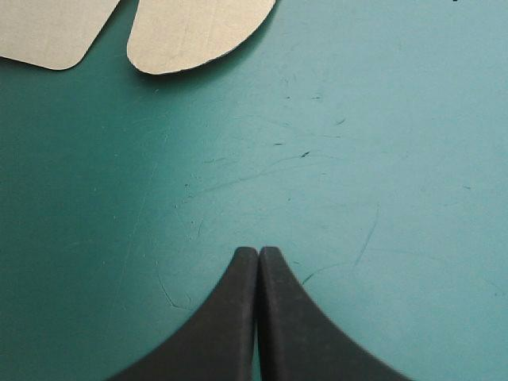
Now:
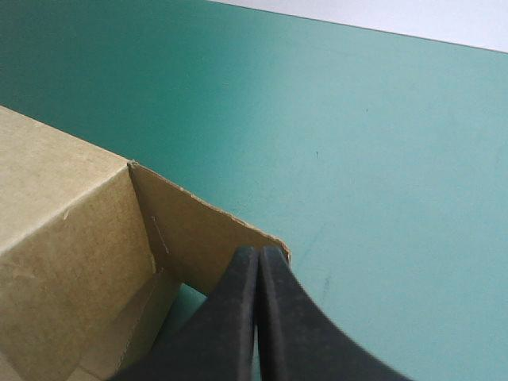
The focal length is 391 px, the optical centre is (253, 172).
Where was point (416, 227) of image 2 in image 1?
out of view
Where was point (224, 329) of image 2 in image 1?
on the gripper
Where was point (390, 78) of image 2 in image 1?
out of view
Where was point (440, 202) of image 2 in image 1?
out of view
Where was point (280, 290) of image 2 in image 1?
on the gripper
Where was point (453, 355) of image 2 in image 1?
out of view
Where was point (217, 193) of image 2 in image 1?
out of view
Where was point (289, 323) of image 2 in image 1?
on the gripper
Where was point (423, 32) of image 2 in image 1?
out of view
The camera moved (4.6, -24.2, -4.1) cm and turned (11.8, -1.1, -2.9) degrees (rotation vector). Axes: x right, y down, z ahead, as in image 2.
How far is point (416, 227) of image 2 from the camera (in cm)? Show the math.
Same point in image 1: out of view, so can't triangulate
Depth ≈ 40.8 cm
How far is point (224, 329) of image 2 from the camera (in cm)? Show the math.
Same point in image 1: it moves with the camera, so can't triangulate
Depth ≈ 7.5 cm
